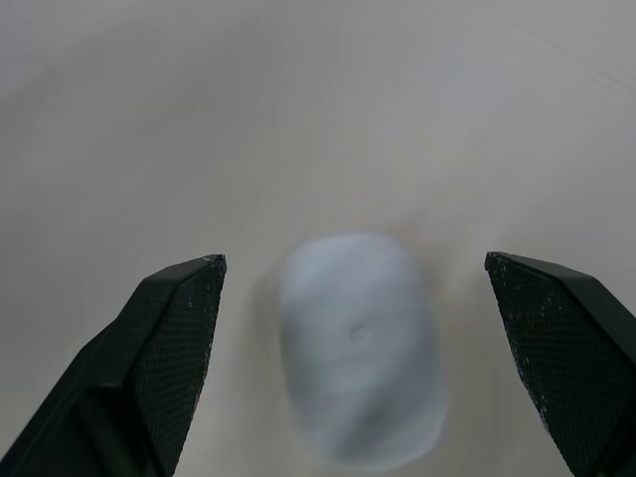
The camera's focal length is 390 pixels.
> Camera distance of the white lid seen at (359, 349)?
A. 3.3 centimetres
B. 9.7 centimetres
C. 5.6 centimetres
B
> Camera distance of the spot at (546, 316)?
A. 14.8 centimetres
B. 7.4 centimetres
B
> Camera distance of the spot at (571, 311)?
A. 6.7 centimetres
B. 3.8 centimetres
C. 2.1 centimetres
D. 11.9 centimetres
A
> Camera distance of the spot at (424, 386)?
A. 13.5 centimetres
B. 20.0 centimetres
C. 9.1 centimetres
C
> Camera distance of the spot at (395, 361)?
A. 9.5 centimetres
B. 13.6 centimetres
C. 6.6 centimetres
A
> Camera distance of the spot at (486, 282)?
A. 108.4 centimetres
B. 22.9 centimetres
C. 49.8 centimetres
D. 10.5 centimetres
D
